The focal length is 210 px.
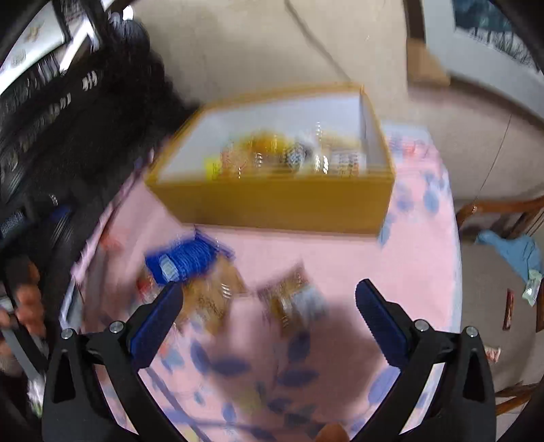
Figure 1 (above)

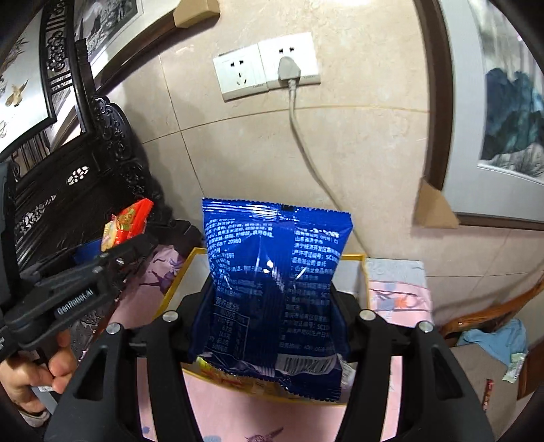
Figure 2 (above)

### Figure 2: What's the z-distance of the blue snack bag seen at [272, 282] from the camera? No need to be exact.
4in

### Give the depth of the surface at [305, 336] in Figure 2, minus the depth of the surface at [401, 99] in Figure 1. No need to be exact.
-10in

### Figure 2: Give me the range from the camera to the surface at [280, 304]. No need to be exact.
4in

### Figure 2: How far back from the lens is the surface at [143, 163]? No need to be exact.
15in

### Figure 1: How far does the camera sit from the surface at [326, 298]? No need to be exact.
9in

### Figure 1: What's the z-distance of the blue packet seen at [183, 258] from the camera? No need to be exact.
11in

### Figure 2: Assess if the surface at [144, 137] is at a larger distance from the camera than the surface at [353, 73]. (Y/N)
Y

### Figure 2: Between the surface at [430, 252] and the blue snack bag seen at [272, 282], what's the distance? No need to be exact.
19in

